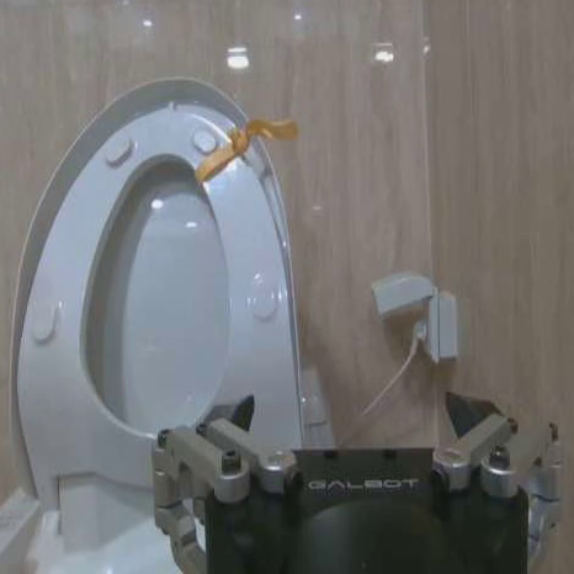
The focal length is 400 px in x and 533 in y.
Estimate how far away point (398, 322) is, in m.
0.83
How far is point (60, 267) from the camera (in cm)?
54.2
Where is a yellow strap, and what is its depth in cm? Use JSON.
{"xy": [222, 160], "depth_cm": 57.0}
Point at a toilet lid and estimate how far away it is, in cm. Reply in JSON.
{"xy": [155, 302], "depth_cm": 59.2}
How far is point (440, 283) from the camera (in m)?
0.82
